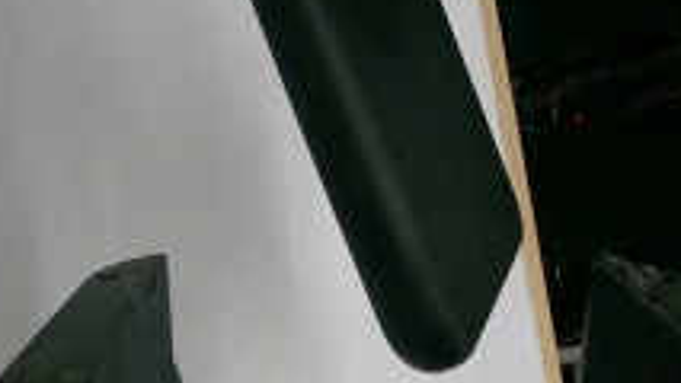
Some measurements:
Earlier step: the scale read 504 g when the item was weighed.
distance from camera to the spot at pixel (522,113)? Round it.
Answer: approximately 207 centimetres
Of the two, the spot at pixel (23,122) and the point at (382,151), which is closest to the camera?
Answer: the point at (382,151)
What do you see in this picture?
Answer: A smooth, dark object with rounded corners is on a pale surface with a light brown edge, with my gripper's two dark fingers in view and a dark area off to the right.
More than 50 centimetres between the camera and the spot at pixel (187,339)?
Answer: no
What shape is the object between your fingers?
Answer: It is long and straight-sided, with rounded corners at the end that's in view.
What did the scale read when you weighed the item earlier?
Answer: The scale read 504 g.
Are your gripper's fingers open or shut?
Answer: Open
